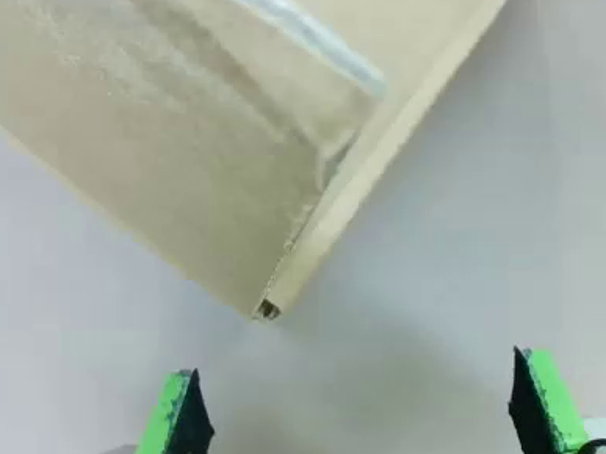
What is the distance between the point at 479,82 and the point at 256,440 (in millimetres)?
200

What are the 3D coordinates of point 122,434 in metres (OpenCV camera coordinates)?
(-0.080, 0.091, 0.231)

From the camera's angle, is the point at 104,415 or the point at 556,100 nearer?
the point at 104,415

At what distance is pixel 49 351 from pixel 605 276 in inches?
10.59

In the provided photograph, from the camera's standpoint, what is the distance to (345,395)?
24.1 centimetres

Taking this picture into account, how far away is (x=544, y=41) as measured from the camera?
27.3 cm

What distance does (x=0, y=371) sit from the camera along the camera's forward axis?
231mm

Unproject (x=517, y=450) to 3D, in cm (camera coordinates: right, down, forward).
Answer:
(10.1, 10.6, 24.2)

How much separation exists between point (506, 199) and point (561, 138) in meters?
0.047

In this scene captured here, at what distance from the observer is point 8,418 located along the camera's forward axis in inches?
8.98

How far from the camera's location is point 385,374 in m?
0.244

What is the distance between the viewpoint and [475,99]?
0.870ft

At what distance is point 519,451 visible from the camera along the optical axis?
9.52 inches

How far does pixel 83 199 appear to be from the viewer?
9.61 inches

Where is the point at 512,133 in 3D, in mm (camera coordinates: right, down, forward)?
(103, -46, 264)

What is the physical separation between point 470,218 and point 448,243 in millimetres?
16

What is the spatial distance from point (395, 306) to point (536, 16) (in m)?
0.174

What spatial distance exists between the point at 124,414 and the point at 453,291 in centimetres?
15.7

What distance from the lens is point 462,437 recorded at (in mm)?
242
